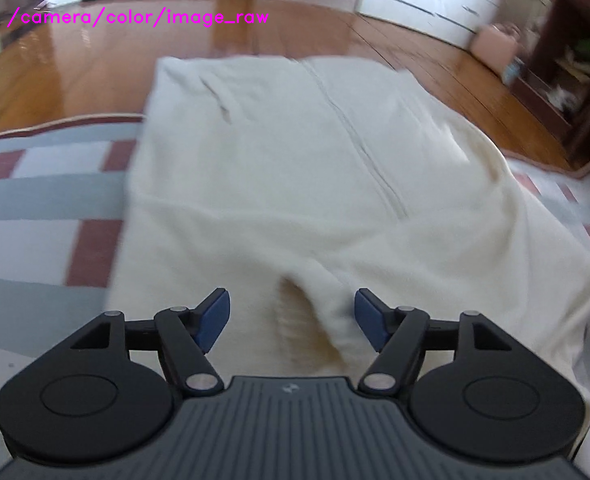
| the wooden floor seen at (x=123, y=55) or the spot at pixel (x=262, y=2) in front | the wooden floor seen at (x=123, y=55) |
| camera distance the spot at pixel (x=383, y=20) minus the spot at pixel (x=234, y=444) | 99 cm |
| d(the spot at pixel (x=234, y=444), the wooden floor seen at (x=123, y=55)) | 64 cm |
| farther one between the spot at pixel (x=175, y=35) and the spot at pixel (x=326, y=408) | the spot at pixel (x=175, y=35) |
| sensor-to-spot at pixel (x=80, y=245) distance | 21 cm |
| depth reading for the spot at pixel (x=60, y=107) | 31 cm |
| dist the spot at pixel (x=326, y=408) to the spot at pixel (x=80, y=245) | 24 cm |
